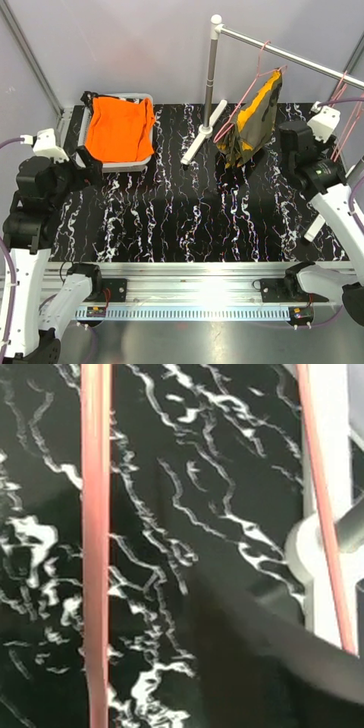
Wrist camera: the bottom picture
Prompt: depth from camera for point (244, 654)
Measure in centimeters. Reply in plain English.
Response: Point (244, 654) appears at a camera distance of 9.9 cm.

Prompt: What is the distance between the camera and point (248, 617)? Measure in centimeters. Reply in plain English.
Response: The distance from the camera to point (248, 617) comes out to 10.7 cm.

Prompt: So how far away from us is point (345, 497) in this picture? Measure in centimeters. Reply in plain English.
Response: Point (345, 497) is at a depth of 45.3 cm.

Prompt: Using depth, how far is point (210, 442) from point (148, 471)? Measure in centimeters. Reply in plain English.
Response: As the crow flies, point (210, 442) to point (148, 471) is 5.7 cm.

Prompt: Say the depth of point (77, 669). Measure in centimeters. Reply in plain English.
Response: The distance from the camera to point (77, 669) comes out to 41.9 cm.

Prompt: How far is point (248, 617) located from point (23, 543)? Measure in centimeters. Reply in plain English.
Response: Between point (248, 617) and point (23, 543), the distance is 35.7 cm.

